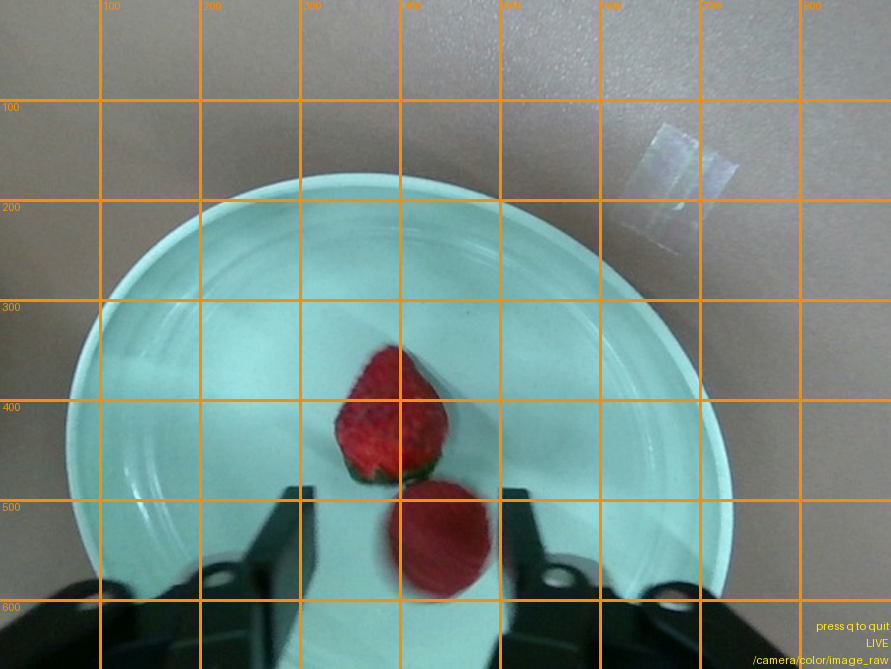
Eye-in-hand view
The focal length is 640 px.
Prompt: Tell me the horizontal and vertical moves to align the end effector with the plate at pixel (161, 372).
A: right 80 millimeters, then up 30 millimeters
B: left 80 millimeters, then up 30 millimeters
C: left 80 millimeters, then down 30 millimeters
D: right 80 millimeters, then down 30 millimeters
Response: B

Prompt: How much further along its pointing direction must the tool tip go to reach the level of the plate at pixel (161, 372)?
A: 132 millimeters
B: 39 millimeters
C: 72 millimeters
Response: B

